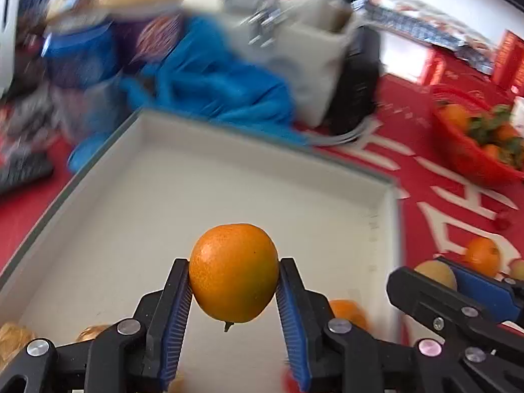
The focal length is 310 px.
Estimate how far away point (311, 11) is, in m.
0.224
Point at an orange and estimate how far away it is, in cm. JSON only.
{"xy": [235, 259], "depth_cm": 10.0}
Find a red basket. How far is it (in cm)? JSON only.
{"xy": [464, 155], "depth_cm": 24.5}
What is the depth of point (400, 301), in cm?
11.8
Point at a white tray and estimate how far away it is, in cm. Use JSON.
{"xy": [169, 177], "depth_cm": 23.1}
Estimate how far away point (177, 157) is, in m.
0.246
